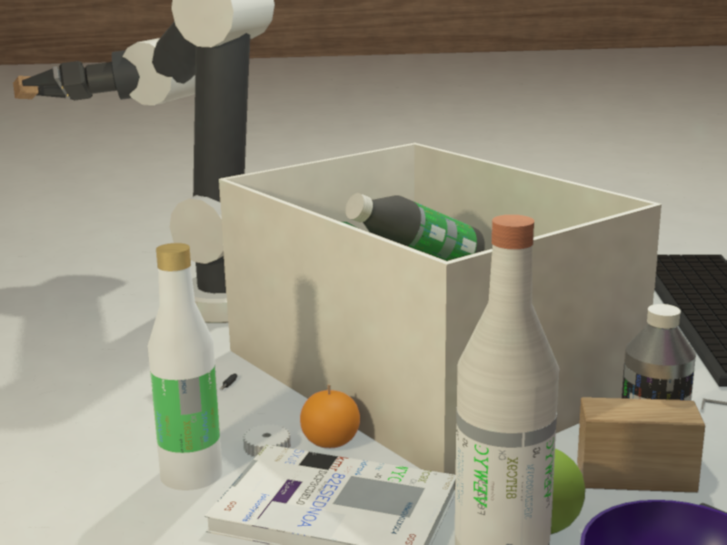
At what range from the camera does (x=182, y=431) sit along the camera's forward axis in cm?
93.2

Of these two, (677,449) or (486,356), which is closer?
(486,356)

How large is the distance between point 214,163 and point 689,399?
646mm

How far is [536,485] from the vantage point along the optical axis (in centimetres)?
76.0

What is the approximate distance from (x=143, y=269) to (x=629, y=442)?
2.874ft

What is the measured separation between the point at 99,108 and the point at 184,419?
7.010 ft

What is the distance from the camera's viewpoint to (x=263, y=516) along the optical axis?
2.887 ft

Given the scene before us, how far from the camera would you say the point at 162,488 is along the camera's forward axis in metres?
0.957

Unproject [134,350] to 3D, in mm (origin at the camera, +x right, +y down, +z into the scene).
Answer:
(-286, 97, 1265)

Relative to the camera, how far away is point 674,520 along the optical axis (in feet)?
2.710

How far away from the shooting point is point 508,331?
2.395ft

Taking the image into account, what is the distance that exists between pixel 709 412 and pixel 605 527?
1.071ft

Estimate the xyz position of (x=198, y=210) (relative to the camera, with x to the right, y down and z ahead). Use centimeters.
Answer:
(-21.3, -8.0, 130.1)

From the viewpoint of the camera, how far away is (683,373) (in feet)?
3.179

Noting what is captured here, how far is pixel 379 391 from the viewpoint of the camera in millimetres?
1011

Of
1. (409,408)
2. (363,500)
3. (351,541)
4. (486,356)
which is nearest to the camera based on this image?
(486,356)

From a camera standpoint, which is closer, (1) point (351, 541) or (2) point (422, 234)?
(1) point (351, 541)
